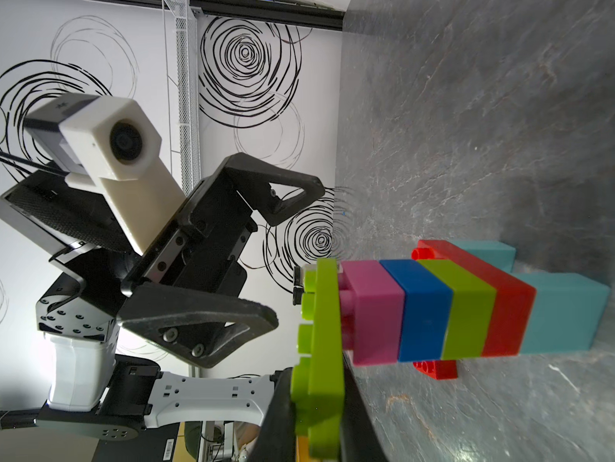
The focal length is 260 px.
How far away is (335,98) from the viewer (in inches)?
27.56

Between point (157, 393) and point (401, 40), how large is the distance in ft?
1.902

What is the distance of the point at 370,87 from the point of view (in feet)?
1.375

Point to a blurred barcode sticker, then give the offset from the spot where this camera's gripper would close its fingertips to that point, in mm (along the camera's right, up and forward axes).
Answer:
(169, 444), offset (-460, -609, 777)

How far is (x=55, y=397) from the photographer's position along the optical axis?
1.105 feet

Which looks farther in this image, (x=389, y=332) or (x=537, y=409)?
(x=537, y=409)

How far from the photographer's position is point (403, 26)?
1.012ft

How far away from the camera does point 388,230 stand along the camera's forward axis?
34.2 cm

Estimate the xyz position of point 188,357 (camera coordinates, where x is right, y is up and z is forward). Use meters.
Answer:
(-0.071, -0.071, 0.158)

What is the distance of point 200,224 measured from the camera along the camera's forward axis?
0.185 metres

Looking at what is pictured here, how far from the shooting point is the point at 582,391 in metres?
0.119

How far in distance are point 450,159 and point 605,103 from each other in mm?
107

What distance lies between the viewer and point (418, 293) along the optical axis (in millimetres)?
100

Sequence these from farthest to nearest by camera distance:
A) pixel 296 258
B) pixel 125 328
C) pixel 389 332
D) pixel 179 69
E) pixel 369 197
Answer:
pixel 296 258
pixel 179 69
pixel 369 197
pixel 125 328
pixel 389 332

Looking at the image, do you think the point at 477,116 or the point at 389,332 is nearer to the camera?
the point at 389,332

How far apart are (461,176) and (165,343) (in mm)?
234

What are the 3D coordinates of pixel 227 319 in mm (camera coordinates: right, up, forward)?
(-40, -41, 130)

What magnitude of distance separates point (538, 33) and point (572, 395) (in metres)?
0.183
